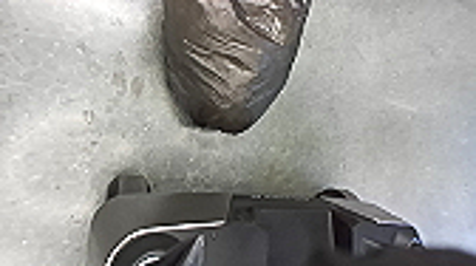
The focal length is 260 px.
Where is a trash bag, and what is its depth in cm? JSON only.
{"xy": [230, 66], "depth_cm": 45.2}
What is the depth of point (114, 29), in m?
0.54
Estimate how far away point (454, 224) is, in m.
1.26
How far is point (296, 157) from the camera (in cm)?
78.0
